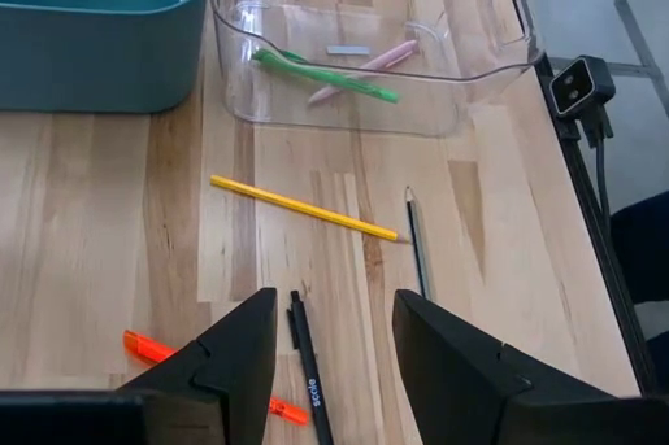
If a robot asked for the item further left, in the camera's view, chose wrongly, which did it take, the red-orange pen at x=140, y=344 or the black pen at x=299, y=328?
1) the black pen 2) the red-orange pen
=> 1) the black pen
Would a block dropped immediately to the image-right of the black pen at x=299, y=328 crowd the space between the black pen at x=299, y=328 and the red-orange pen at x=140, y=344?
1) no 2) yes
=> 1) no
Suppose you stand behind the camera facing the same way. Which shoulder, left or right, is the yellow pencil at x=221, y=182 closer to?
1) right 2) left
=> 2) left
